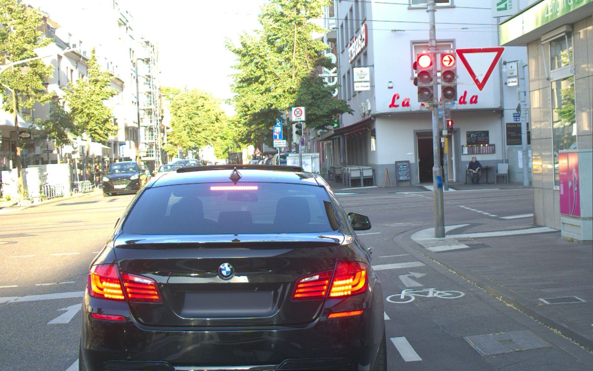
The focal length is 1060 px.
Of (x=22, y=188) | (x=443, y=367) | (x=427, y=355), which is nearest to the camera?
(x=443, y=367)

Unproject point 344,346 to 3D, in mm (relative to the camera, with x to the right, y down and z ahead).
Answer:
(268, 872, 5665)

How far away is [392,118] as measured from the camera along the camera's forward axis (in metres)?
46.9

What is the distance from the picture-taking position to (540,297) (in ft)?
33.7

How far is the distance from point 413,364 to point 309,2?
142 feet

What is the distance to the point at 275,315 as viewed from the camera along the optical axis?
18.8 ft

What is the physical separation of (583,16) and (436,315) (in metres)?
6.82

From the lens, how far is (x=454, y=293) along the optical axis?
11255mm

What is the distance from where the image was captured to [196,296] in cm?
572

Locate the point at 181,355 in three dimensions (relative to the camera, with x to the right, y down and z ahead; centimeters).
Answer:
(-60, 92, 564)

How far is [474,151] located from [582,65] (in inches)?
1211

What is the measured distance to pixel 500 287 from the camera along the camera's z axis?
11293mm

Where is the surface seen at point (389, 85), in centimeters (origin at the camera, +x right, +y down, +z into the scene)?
(420, -423, 4683)

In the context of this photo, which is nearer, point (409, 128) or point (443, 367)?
point (443, 367)

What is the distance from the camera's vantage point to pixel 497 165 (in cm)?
4668

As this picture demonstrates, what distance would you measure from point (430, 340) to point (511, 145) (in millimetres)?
39339

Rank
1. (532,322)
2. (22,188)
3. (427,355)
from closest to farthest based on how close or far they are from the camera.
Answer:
(427,355) → (532,322) → (22,188)

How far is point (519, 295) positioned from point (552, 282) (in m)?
1.06

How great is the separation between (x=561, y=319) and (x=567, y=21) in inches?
312

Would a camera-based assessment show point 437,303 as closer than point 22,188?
Yes

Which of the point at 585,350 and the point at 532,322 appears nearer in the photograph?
the point at 585,350

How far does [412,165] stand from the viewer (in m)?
46.9

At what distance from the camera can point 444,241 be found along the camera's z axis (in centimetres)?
1721
